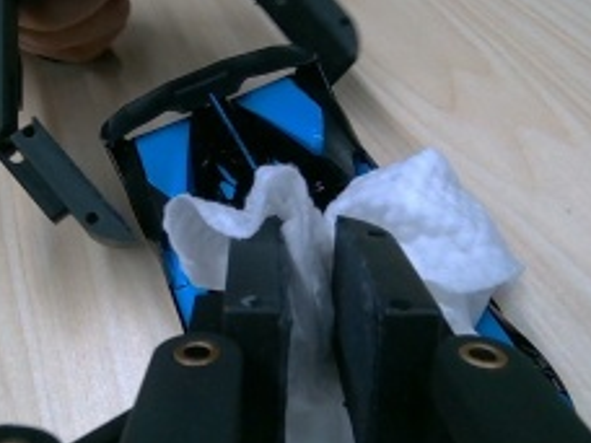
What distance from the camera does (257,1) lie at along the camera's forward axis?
0.19 meters

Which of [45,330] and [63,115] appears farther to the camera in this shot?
[63,115]

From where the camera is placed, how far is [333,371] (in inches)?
3.63

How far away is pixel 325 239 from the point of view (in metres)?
0.10

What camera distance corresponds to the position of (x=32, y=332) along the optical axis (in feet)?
0.52

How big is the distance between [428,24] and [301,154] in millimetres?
105

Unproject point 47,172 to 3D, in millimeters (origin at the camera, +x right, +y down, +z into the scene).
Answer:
(-70, -14, 155)

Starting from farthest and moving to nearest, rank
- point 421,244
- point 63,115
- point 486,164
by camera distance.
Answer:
point 63,115 → point 486,164 → point 421,244

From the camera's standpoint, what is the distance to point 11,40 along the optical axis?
0.493 ft

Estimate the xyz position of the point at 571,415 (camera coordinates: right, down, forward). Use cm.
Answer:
(2.7, 1.9, 5.9)

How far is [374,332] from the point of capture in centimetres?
7.3

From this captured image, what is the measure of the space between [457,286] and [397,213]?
0.059 ft

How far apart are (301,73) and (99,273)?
0.283 feet

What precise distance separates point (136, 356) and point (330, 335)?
78 mm

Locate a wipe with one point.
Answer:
[374,216]

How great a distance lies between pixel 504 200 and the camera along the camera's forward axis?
170 millimetres

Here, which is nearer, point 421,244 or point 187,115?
point 421,244

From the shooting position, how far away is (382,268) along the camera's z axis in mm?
82
